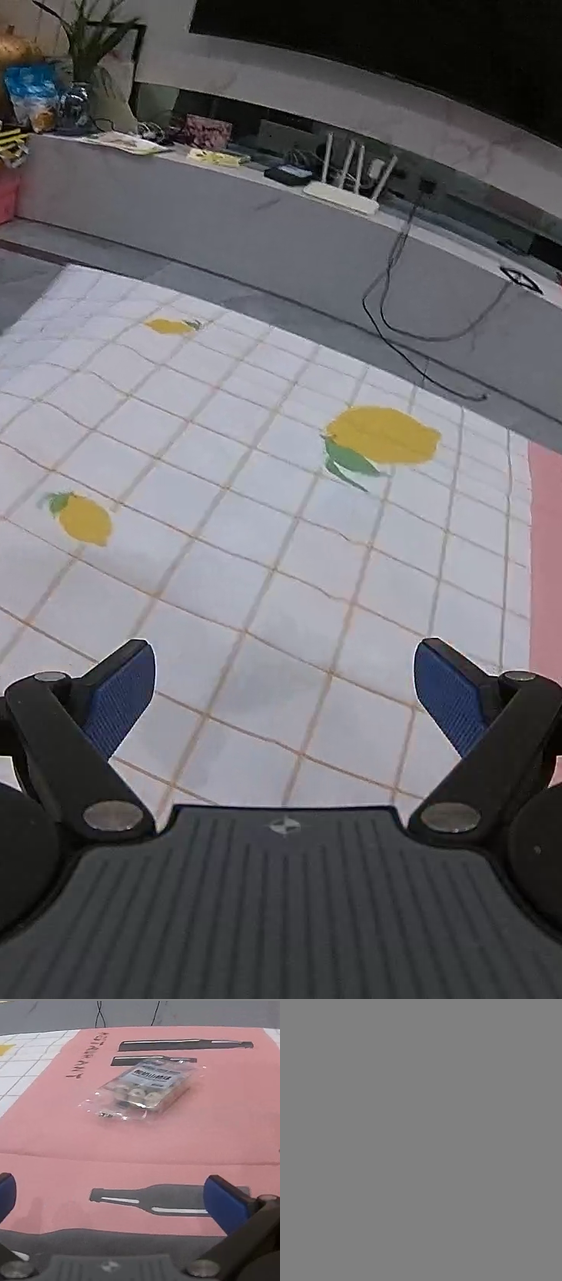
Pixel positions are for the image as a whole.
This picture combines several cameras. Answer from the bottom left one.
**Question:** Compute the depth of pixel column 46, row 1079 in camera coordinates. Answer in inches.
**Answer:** 13.2 inches

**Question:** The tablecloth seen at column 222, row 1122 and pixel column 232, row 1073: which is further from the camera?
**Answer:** pixel column 232, row 1073

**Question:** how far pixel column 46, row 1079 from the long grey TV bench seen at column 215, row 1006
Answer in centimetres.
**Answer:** 118.0 centimetres

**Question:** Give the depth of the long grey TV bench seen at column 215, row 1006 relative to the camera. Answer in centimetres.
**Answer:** 129.6 centimetres

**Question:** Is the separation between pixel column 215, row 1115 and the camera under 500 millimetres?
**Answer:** yep

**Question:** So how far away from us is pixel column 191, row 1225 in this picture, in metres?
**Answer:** 0.170 metres

